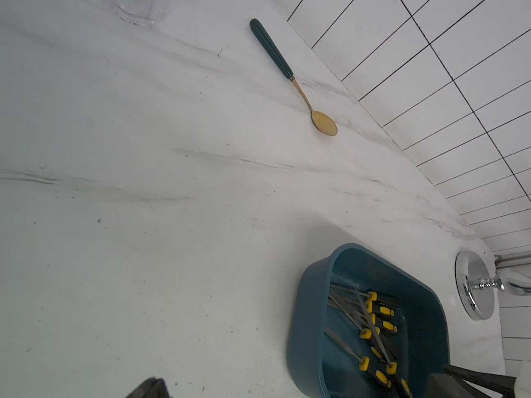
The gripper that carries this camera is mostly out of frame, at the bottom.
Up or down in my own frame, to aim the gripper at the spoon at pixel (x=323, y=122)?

up

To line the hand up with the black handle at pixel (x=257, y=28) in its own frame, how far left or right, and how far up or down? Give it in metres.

left by 0.043 metres; up by 0.152 metres

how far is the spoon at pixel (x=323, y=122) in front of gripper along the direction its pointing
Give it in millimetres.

about 395 millimetres

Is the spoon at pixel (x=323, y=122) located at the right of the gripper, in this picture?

yes

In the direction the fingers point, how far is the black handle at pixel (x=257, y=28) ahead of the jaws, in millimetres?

about 402 millimetres

